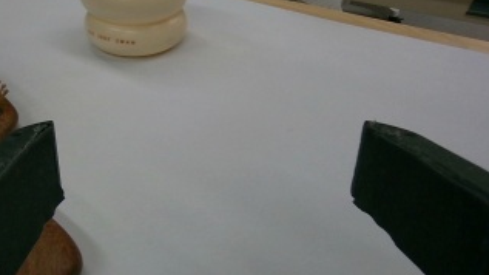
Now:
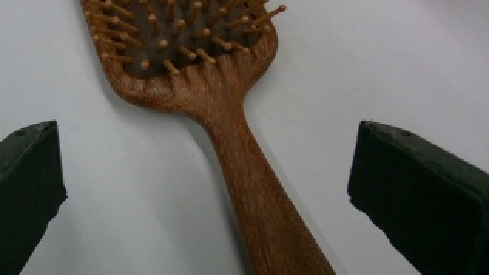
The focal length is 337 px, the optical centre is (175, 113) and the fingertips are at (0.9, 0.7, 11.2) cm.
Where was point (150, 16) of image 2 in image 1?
out of view
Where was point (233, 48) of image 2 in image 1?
out of view
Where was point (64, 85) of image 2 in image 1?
out of view
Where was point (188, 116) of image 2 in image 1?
out of view
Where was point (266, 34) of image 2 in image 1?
[5, 111]
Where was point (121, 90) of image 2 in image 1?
out of view
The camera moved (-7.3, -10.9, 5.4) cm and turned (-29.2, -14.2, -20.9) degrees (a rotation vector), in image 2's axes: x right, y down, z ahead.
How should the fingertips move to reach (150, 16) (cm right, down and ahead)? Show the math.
Match in image 1: out of view, so can't triangulate
Depth by eye ≈ 14.6 cm
Right of the camera = (x − centre x) × depth ÷ focal length = (150 − 175) × 14.6 ÷ 337 = -1.1 cm
Down from the camera = (y − centre y) × depth ÷ focal length = (16 − 113) × 14.6 ÷ 337 = -4.2 cm
From the fingertips = (right, down, depth) − fingertips = (-1.1, -4.2, 14.6) − (0.9, 0.7, 11.2) = (-2.0, -4.9, 3.4) cm
Is that point where the fingertips would close? no
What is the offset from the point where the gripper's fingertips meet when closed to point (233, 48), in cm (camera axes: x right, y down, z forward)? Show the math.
Match in image 1: out of view, so can't triangulate
Depth by eye ≈ 14.6 cm
Right of the camera = (x − centre x) × depth ÷ focal length = (233 − 175) × 14.6 ÷ 337 = 2.5 cm
Down from the camera = (y − centre y) × depth ÷ focal length = (48 − 113) × 14.6 ÷ 337 = -2.8 cm
From the fingertips = (right, down, depth) − fingertips = (2.5, -2.8, 14.6) − (0.9, 0.7, 11.2) = (1.6, -3.5, 3.4) cm
Is that point where the fingertips would close? no
